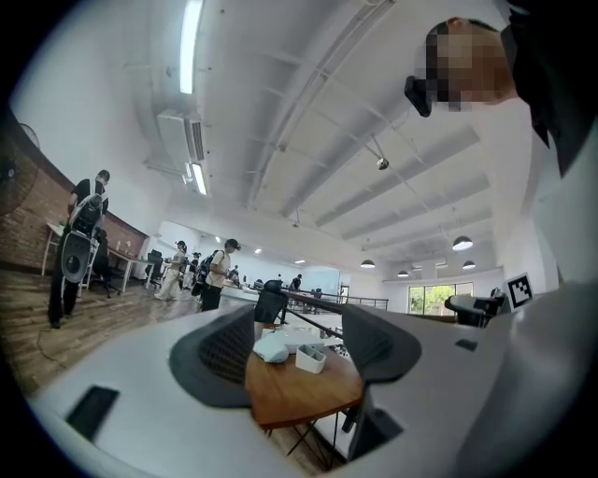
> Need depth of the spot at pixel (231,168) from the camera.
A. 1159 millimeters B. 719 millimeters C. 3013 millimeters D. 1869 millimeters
C
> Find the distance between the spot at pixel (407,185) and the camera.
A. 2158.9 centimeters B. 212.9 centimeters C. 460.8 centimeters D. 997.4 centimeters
B
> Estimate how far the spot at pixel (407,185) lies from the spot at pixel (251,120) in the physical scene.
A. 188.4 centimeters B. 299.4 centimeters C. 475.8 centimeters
B
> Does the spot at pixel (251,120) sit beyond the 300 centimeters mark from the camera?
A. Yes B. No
B
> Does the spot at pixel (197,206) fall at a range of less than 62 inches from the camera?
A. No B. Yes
A
